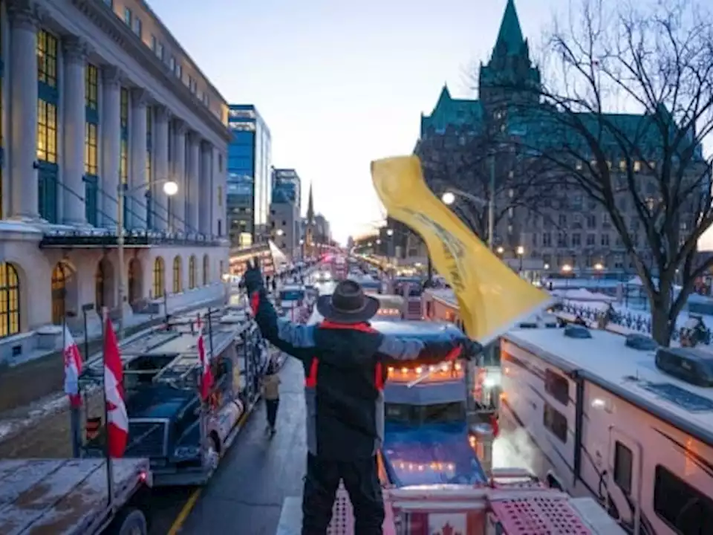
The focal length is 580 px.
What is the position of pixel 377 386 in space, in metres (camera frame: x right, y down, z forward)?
(0.16, 0.90, 4.39)

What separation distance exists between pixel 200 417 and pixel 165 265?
39.0 metres

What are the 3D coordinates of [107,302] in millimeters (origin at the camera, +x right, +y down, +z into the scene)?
(-15876, 2253, 36904)

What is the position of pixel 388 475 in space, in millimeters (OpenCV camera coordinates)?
(531, 3510, 9757)

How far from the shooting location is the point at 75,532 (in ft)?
19.3

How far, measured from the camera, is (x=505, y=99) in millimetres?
19173

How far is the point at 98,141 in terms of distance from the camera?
37875 mm

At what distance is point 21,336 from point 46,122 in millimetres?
12229

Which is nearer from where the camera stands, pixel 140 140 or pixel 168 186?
pixel 168 186

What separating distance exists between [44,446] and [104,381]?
829 centimetres

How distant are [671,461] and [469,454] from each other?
434 centimetres

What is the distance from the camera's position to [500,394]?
1469 cm

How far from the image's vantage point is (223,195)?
70937mm

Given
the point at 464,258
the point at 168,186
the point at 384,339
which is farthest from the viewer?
the point at 168,186

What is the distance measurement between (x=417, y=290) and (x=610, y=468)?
29141 mm

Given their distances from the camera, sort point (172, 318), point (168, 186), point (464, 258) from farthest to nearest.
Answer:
point (168, 186)
point (172, 318)
point (464, 258)

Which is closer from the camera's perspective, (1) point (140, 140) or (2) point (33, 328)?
(2) point (33, 328)

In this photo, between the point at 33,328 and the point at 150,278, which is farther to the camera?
the point at 150,278

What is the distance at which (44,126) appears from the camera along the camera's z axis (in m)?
31.2

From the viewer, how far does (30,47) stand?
27.6 meters

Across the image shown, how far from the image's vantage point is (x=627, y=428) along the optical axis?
765cm

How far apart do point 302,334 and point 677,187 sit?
54.5 ft

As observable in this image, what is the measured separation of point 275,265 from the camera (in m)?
17.7
